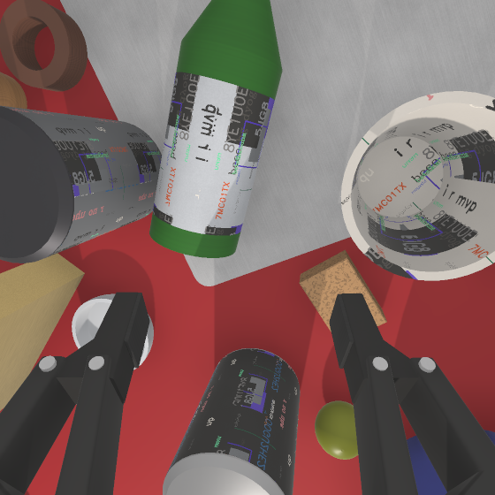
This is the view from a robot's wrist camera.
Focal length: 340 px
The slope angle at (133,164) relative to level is 90 deg.
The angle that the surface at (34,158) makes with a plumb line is 90 deg.
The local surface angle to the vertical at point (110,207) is 0 deg.
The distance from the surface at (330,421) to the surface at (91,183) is 8.9 inches.
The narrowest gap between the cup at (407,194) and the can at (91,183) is 4.7 inches.
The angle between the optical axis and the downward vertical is 20 deg.
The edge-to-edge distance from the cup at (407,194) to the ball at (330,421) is 5.4 inches.
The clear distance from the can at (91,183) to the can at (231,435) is 5.1 inches.
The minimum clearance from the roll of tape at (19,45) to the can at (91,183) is 1.3 inches.
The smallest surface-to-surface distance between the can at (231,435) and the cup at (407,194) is 4.7 inches.
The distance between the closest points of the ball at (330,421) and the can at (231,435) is 0.6 inches.
